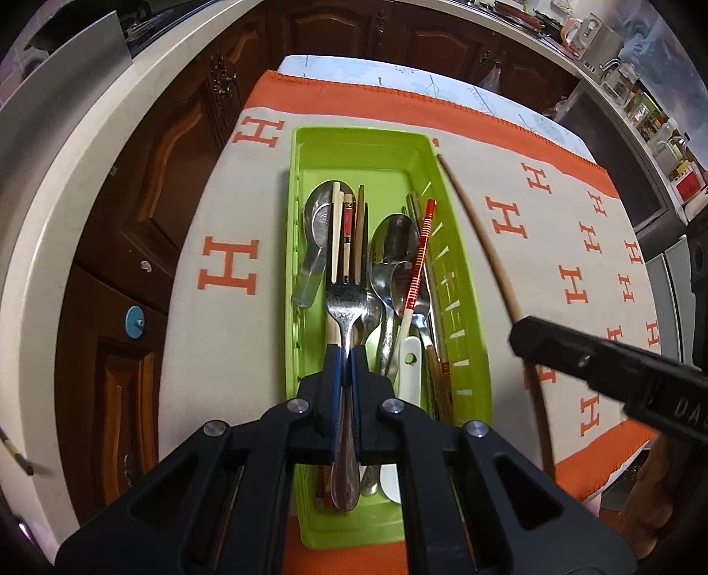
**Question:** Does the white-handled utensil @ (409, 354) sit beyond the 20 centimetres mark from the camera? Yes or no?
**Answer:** No.

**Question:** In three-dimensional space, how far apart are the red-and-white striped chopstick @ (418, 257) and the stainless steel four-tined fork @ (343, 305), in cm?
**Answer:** 7.7 centimetres.

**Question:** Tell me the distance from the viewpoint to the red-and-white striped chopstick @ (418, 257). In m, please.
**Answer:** 0.187 metres.

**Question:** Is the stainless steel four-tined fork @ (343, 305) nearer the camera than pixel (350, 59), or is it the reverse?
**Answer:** The stainless steel four-tined fork @ (343, 305).

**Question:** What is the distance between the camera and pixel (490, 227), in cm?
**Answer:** 23.8 centimetres.

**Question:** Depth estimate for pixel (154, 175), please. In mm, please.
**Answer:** 258 millimetres.

